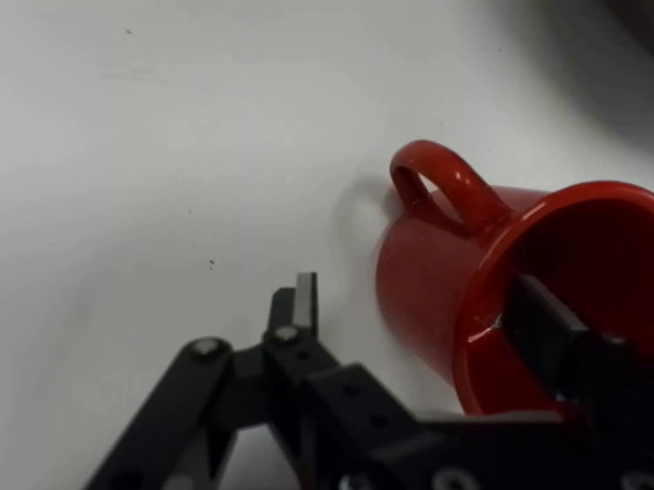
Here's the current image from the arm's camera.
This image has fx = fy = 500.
(1) Find the distance between pixel (22, 152) and the camera. Use a full sentence.
Solution: The photo places pixel (22, 152) at a depth of 17.5 cm.
(2) Pixel (198, 205) from pixel (22, 152), distance? Use a full sentence.
Solution: The 3D distance between pixel (198, 205) and pixel (22, 152) comes to 6.3 cm.
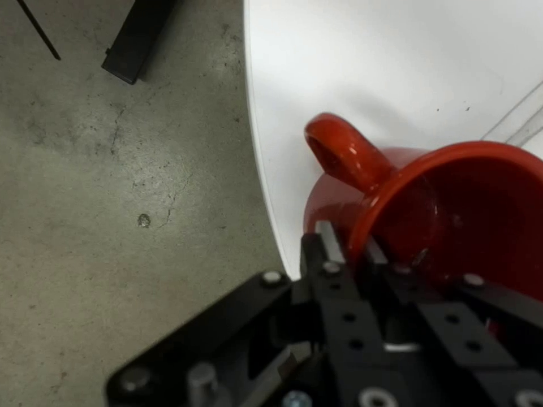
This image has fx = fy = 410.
(3) Find the distance between pixel (427, 375) and the camera. Use a full sentence.
Solution: The photo places pixel (427, 375) at a depth of 9.0 cm.
(4) Pixel (485, 366) from pixel (399, 300), distance? Use a full sentence.
Solution: The 3D distance between pixel (485, 366) and pixel (399, 300) comes to 3.4 cm.
